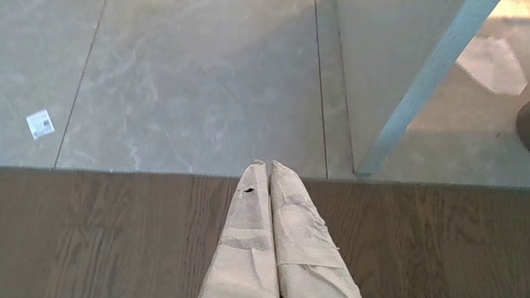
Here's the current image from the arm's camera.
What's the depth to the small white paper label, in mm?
Roughly 874 mm.

